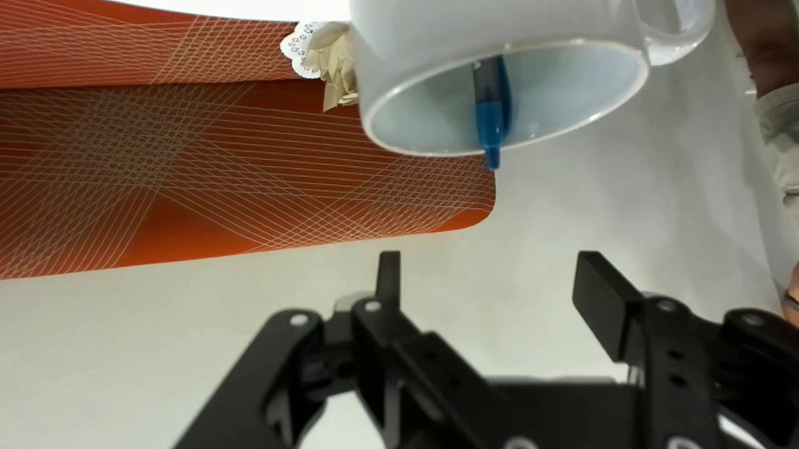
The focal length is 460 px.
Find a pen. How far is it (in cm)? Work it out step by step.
Pixel: (491, 117)
Endpoints: (475, 114), (510, 112)
Span in the image = √((510 - 475)² + (114 - 112)²) = 35 px
Physical span ≈ 1.4 cm
Depth = focal length · physical span / span in the image = 460 · 1.4 / 35 = 18.4 cm
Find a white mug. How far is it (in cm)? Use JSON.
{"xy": [475, 30], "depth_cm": 11.4}
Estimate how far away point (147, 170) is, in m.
0.89
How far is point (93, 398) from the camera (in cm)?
101.4
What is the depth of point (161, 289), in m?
1.06
